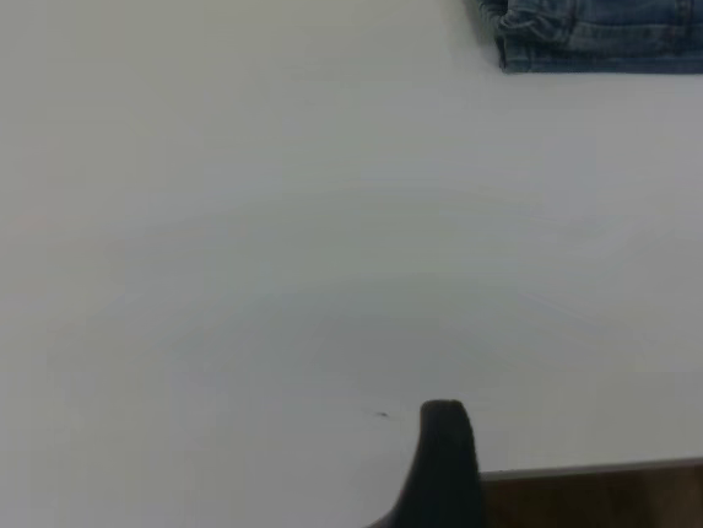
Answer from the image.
Input: From this vantage point, how far off is the pants at column 617, row 22?
Output: 487 millimetres.
Input: Give me the depth of the spot at column 220, row 125.
Output: Depth: 512 millimetres.
Input: Work out how far the spot at column 6, row 413 is from the camera's viewpoint.
Output: I'd say 420 millimetres.
Input: How far away from the viewer does the spot at column 277, row 453 sit?
Output: Roughly 392 millimetres from the viewpoint.
Input: How much distance separates the camera from the spot at column 140, row 327?
Output: The depth is 439 millimetres.
Input: Would the spot at column 391, row 235 be more than 610 millimetres from the camera in this shot? (yes/no)
Output: No.
Input: How far away from the viewer does the spot at column 609, row 335 sit?
Output: The spot at column 609, row 335 sits about 406 millimetres away.
Input: distance from camera to the spot at column 486, row 80?
Output: Estimated at 514 millimetres.
